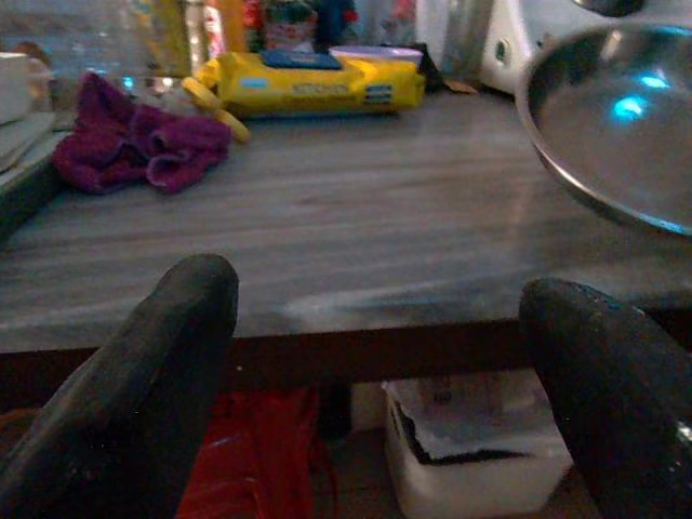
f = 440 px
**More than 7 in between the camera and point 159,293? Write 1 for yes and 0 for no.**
0

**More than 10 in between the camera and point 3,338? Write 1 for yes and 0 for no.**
0

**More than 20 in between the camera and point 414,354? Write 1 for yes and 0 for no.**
0

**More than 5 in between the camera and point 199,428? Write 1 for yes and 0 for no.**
0

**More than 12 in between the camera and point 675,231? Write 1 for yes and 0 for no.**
0

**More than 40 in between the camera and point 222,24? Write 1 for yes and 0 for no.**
0

